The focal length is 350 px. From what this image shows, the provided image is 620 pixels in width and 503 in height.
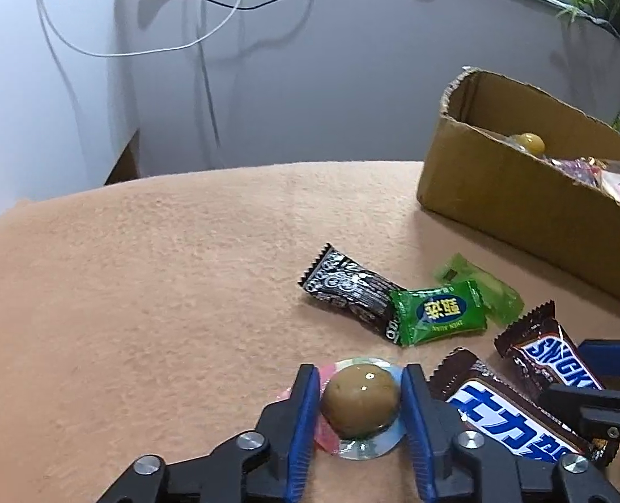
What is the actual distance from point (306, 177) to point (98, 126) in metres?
0.397

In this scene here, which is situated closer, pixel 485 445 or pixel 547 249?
pixel 485 445

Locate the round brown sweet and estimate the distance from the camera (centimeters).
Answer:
(361, 400), 10.7 centimeters

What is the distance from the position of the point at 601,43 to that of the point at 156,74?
0.909 m

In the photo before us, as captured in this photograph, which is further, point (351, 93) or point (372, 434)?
point (351, 93)

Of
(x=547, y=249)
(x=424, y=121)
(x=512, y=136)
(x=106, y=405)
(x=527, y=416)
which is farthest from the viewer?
(x=424, y=121)

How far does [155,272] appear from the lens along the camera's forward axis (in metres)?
0.164

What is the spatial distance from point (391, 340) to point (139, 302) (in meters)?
0.118

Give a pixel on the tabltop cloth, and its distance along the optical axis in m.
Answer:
(140,277), 0.161 m

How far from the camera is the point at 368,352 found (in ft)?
0.447

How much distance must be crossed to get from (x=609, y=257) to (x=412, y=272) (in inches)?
4.66

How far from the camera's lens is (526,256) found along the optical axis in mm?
179

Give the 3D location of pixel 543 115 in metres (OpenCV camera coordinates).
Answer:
(0.206, -0.132, 0.248)

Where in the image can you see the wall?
(16, 78)

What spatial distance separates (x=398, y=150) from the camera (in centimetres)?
67.7

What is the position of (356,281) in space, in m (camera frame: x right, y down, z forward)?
(0.020, 0.013, 0.151)

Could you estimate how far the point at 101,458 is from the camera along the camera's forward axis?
9.9cm

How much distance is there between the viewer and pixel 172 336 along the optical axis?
0.457 ft

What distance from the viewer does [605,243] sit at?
0.138 meters

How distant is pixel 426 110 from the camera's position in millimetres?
614
